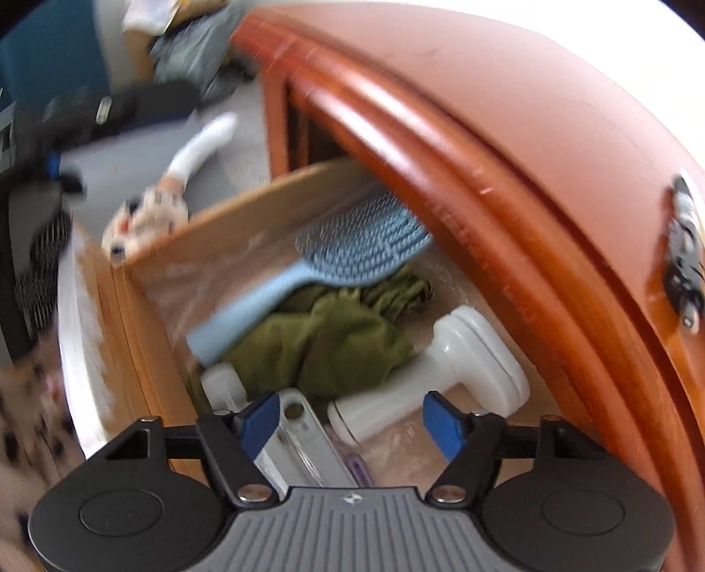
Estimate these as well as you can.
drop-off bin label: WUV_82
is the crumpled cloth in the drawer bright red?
no, the crumpled cloth is olive green.
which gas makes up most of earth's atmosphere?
nitrogen
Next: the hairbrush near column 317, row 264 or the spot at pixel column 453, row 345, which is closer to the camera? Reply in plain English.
The nearer one is the spot at pixel column 453, row 345.
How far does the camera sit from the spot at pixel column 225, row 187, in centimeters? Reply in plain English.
About 65 cm from the camera.
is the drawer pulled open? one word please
yes
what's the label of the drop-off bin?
WUV_82
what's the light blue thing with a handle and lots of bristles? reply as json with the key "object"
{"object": "hairbrush"}
